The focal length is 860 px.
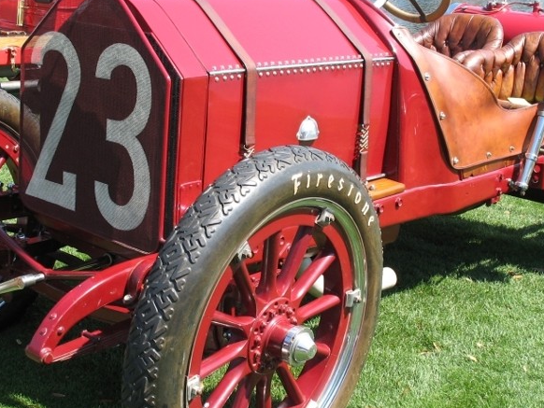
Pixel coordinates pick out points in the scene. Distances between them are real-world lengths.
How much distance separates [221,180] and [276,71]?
90 cm

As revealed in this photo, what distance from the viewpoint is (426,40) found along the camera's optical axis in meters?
5.86

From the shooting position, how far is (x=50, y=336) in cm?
265

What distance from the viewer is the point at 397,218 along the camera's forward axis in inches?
156

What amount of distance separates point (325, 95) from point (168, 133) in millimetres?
872

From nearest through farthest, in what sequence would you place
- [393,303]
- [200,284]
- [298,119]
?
[200,284] → [298,119] → [393,303]

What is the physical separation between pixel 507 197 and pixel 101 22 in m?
4.34

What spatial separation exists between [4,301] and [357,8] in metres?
2.14

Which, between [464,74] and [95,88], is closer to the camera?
[95,88]

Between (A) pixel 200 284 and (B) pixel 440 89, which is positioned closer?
(A) pixel 200 284

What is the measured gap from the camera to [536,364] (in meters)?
4.14

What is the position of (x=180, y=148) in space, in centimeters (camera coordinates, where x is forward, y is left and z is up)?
(308, 33, 20)

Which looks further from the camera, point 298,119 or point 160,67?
point 298,119

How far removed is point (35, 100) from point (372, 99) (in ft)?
4.81

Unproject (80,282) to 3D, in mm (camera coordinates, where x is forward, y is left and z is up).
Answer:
(3326, 743, -305)

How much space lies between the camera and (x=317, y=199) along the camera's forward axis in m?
2.83

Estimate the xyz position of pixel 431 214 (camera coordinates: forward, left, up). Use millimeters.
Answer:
(4096, -753, -49)

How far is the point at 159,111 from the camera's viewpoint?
120 inches

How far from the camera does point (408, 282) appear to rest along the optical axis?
5.00m

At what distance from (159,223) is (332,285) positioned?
0.67 m

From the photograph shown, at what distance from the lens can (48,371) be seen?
380 centimetres

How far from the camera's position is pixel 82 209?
3394 mm

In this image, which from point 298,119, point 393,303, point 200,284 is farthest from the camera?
point 393,303
